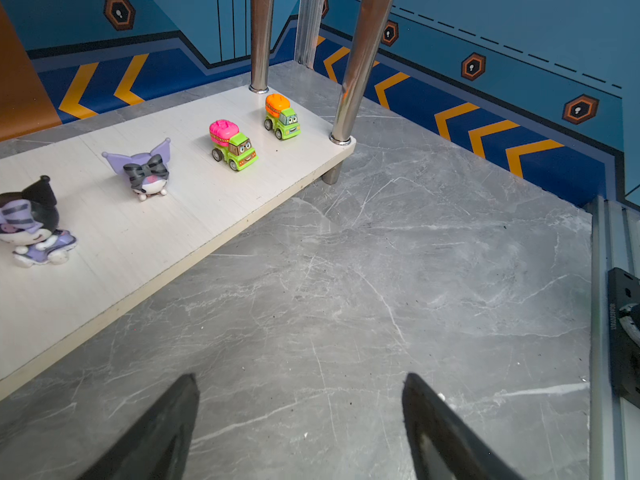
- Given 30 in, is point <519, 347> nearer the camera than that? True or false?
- True
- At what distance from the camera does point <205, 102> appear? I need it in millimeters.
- About 356 mm
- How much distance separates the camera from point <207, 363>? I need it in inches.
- About 9.0 in
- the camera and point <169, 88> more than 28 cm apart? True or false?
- True
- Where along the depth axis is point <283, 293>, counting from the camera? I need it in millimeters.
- About 284 mm
